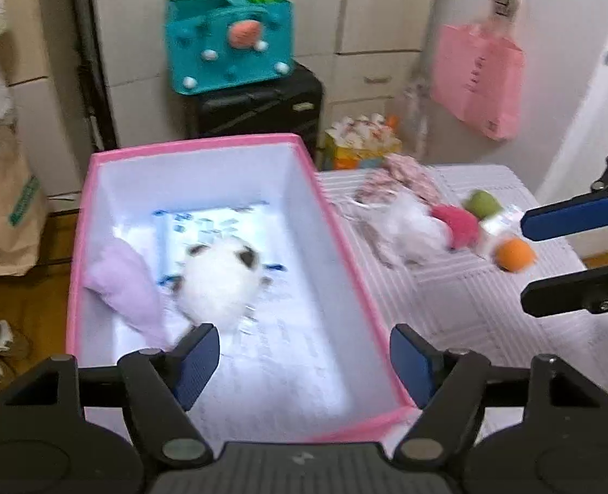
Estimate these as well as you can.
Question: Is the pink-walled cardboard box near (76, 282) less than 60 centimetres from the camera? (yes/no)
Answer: Yes.

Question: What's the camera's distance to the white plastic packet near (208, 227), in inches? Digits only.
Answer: 16.6

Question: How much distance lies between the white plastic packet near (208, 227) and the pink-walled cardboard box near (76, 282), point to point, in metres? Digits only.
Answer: 0.183

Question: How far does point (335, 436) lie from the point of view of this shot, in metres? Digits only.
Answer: 0.215

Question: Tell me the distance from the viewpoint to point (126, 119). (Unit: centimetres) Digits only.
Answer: 104.0

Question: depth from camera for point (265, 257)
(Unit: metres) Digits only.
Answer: 0.427

